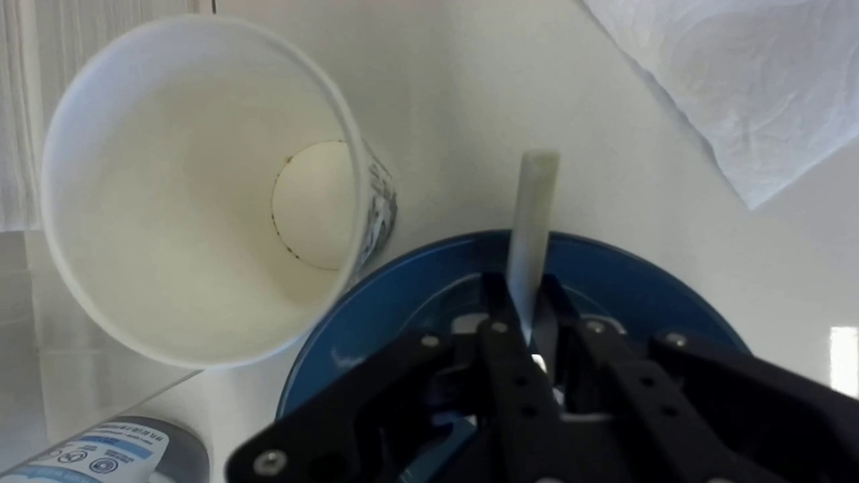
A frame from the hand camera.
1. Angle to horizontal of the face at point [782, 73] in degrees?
1
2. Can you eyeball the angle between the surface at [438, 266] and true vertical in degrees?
62
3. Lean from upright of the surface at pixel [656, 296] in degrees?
70
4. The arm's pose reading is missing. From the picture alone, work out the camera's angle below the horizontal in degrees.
81
